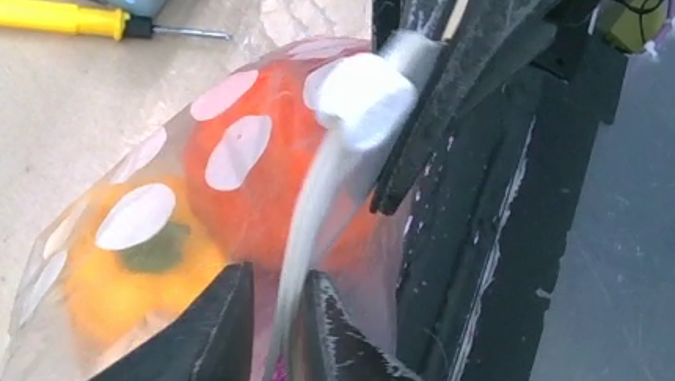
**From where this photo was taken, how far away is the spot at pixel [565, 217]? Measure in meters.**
0.475 meters

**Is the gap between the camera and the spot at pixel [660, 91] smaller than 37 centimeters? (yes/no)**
no

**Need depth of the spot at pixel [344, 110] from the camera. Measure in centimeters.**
12.2 centimeters

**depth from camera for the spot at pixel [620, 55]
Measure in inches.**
20.8 inches

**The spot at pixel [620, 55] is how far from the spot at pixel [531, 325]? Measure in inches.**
9.1 inches

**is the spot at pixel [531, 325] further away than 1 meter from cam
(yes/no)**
no

